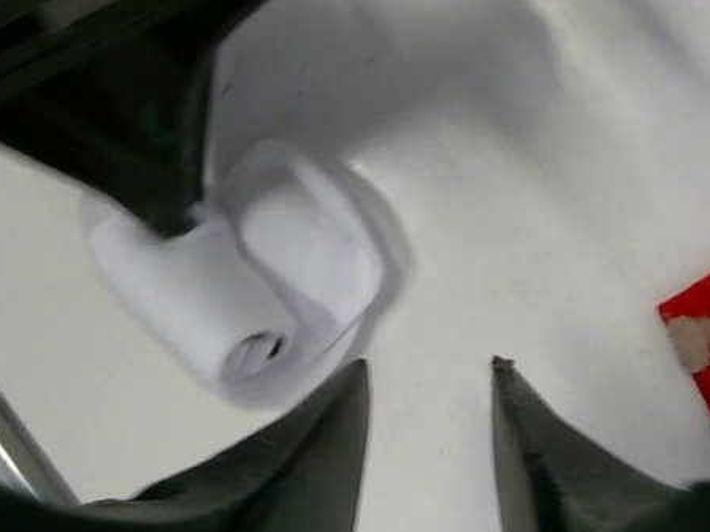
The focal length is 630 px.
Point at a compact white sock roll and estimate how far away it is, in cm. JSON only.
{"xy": [195, 293], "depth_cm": 22.2}
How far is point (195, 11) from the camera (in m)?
0.154
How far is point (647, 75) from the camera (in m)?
0.214
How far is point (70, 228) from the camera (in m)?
0.272
